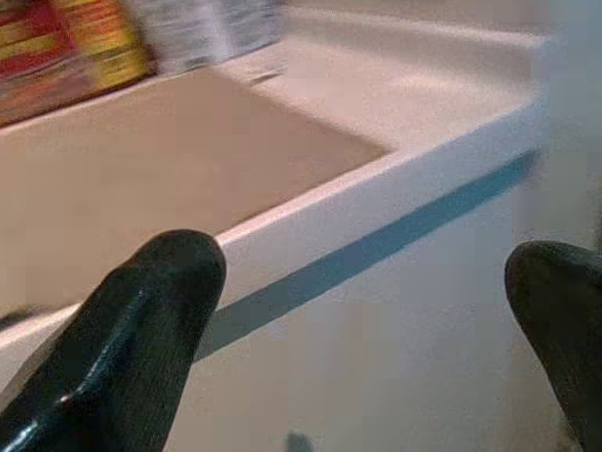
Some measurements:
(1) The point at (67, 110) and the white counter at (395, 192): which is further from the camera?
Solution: point at (67, 110)
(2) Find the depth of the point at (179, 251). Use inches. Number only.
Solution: 3.5
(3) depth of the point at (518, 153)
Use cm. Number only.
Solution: 26.7
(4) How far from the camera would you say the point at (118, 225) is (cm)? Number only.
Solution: 25.0
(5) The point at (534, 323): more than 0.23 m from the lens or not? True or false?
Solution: False.
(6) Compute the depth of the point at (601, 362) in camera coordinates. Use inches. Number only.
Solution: 2.8
